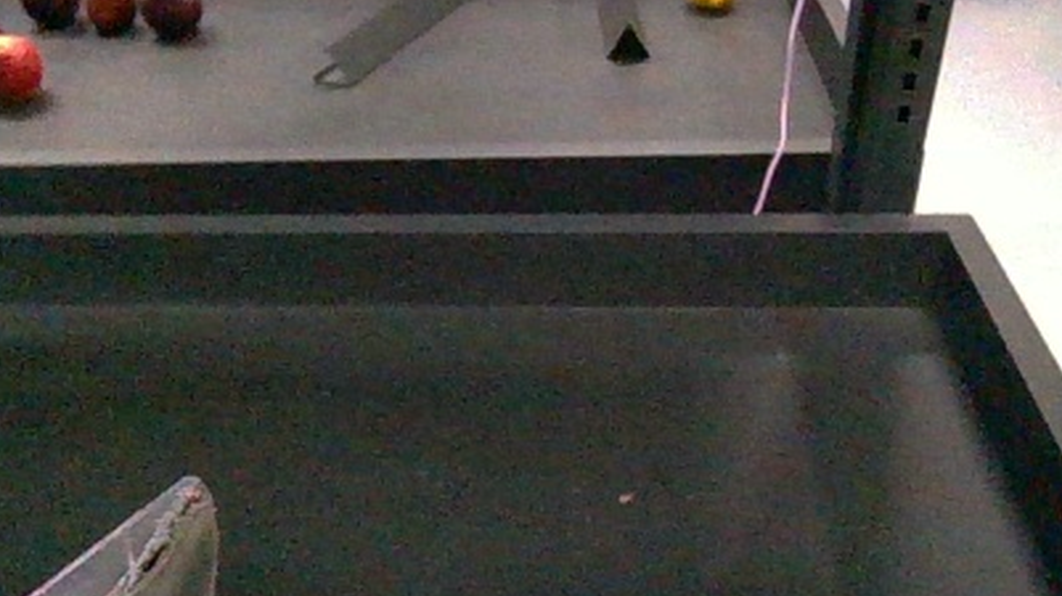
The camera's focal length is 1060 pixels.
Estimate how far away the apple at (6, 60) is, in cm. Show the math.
True size ≈ 7.2 cm
Edges: (6, 35), (6, 101)
Size in the image = 101 − 35 = 66 px
Distance from the camera = focal length × true size ÷ size in the image = 1060 × 7.2 ÷ 66 = 115.6 cm
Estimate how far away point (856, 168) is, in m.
0.799
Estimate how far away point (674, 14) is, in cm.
132.1
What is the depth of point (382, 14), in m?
1.276
